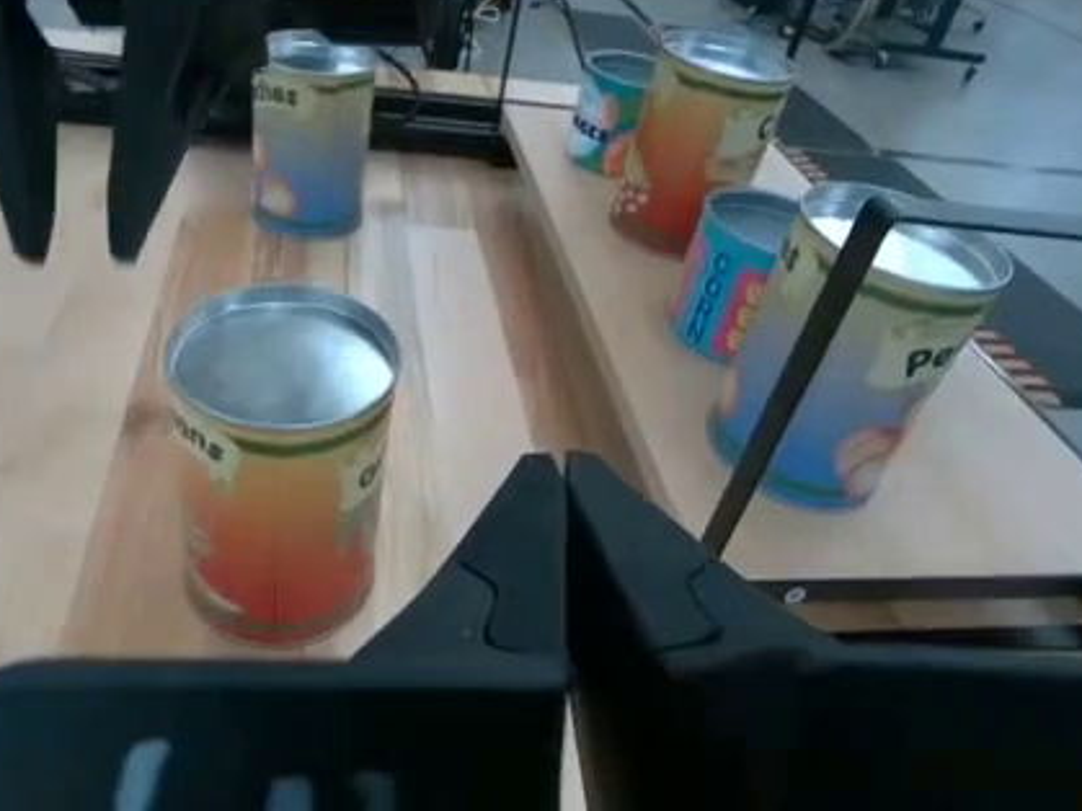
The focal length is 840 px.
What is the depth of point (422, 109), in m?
0.634
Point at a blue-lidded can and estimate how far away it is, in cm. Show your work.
Pixel: (747, 218)
Edge pixels: (692, 347), (758, 193)
Apparent span = √((758 − 692)² + (347 − 193)²) = 168 px
True span ≈ 7.5 cm
Distance = focal length × true span ÷ apparent span = 840 × 7.5 ÷ 168 = 37.5 cm
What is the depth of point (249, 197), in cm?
52.0
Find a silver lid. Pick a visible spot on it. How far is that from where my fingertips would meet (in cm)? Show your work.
Where the fingertips would meet: at (547, 496), depth ≈ 10.9 cm
Silver lid: at (282, 357), depth ≈ 24.2 cm
Ahead = object depth − fingertip depth = 24.2 − 10.9 = 13.3 cm
Right of the fingertips ≈ -6.4 cm
Down from the fingertips ≈ -1.7 cm
Distance = √(ahead² + right² + down²) = √(13.3² + (-6.4)² + (-1.7)²) = 14.9 cm
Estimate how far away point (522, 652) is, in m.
0.059
